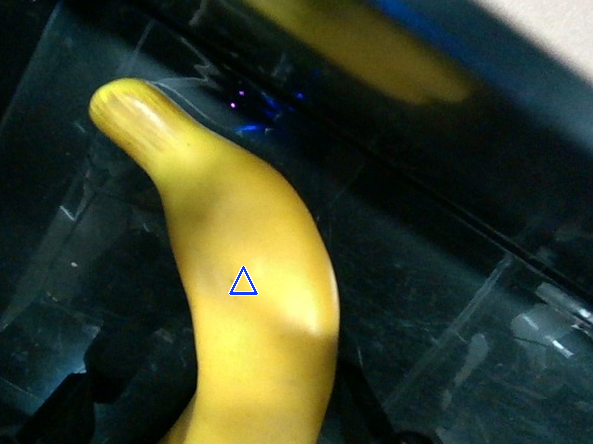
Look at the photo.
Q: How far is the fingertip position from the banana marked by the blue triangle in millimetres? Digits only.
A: 78
